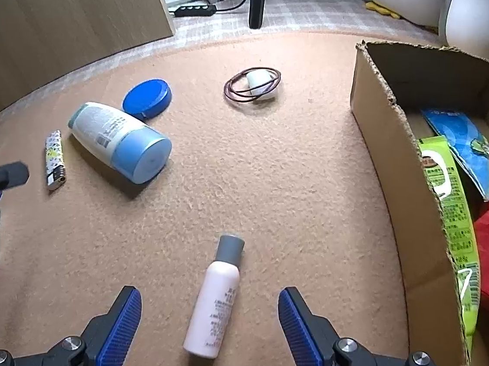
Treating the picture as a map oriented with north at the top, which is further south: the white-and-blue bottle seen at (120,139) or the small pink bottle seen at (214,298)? The small pink bottle
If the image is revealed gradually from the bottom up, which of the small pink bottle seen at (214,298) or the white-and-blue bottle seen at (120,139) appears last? The white-and-blue bottle
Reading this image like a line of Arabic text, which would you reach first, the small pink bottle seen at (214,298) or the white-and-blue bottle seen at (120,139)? The small pink bottle
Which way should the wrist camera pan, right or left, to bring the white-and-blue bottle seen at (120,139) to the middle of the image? Left
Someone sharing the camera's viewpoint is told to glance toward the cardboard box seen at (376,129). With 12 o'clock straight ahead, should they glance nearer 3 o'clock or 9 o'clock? 3 o'clock
